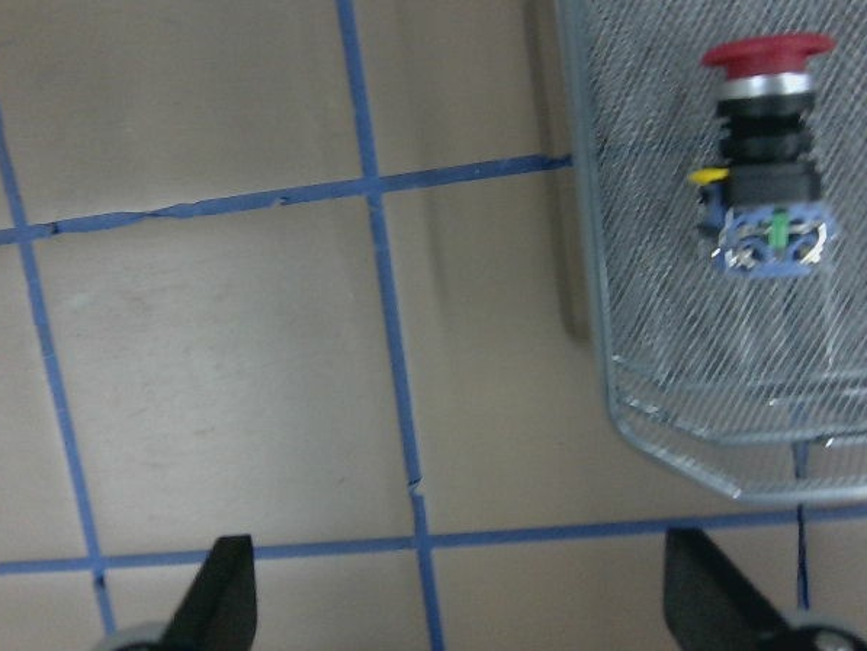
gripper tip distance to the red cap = 22.3cm
